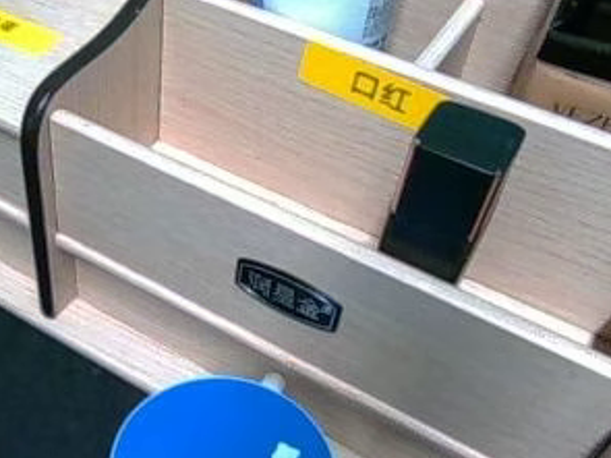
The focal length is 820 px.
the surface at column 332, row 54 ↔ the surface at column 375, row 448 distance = 114 millimeters.
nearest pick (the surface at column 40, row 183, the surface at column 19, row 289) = The surface at column 40, row 183.
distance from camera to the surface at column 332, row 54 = 233 millimeters.
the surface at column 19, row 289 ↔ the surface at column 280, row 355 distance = 106 millimeters.
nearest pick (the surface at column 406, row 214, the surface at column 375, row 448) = The surface at column 406, row 214.
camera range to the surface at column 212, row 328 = 235 millimeters.
